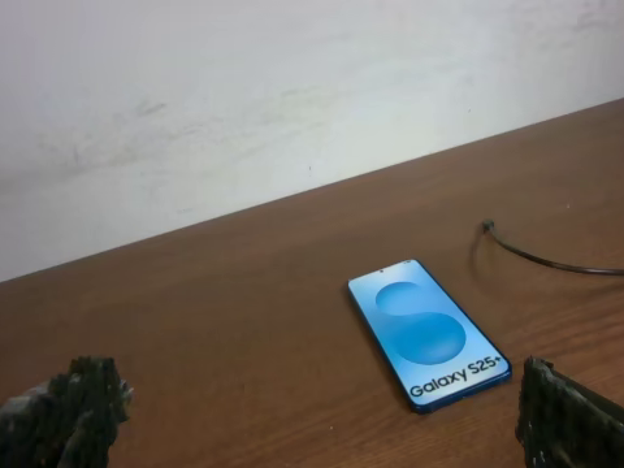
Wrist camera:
Between the pale wall @ <237, 91> and pixel <359, 256>, the one that comes first in depth is pixel <359, 256>.
How much farther pixel <330, 333> is than pixel <82, 434> from the camera: 277 mm.
The camera sees pixel <189, 349> at a depth of 385 mm.
From the viewpoint of this photo, pixel <562, 43> is 624 mm away.
The distance from the camera to pixel <103, 351> comes out to 410 mm.
Pixel <176, 371> sits 363 mm from the camera.
The 3D distance between the pale wall @ <237, 91> and pixel <103, 351> comes to 347 mm.
